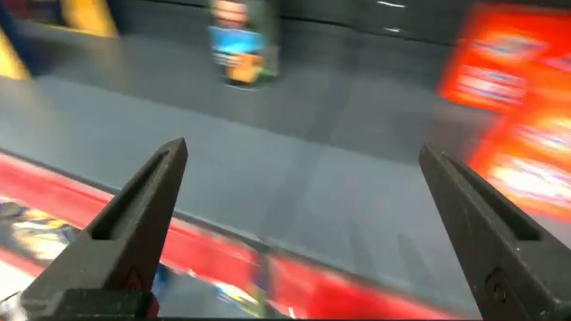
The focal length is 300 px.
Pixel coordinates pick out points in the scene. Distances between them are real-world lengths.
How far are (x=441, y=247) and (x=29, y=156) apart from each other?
0.377 metres

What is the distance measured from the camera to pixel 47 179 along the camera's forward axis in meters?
0.282

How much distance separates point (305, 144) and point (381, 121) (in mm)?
97

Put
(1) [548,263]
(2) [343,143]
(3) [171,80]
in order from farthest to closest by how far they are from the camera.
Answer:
1. (3) [171,80]
2. (2) [343,143]
3. (1) [548,263]

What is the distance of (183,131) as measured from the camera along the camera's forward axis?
1.074 feet

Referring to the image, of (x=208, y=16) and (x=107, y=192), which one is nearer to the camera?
(x=107, y=192)

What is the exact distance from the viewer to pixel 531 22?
0.968ft

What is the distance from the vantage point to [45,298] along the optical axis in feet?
0.202

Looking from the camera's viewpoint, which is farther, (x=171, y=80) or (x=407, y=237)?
(x=171, y=80)

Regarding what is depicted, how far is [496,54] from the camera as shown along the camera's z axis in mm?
324

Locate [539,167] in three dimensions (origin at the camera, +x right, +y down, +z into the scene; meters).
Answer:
(0.202, 0.006, 0.243)

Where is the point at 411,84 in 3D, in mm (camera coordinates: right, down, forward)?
(170, -102, 410)

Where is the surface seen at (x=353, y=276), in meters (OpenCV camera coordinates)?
(0.049, 0.084, 0.221)

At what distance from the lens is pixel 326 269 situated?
22.6cm

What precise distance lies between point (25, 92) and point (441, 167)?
1.530ft

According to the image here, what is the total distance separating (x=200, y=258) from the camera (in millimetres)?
265

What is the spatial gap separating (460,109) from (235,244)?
1.023ft

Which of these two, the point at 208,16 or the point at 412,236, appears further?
the point at 208,16

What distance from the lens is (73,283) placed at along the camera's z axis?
6.5 centimetres

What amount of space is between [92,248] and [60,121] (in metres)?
0.335

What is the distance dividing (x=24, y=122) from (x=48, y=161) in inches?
3.24

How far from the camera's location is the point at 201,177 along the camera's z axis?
279mm

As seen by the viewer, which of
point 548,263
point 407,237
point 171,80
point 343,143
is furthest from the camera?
point 171,80
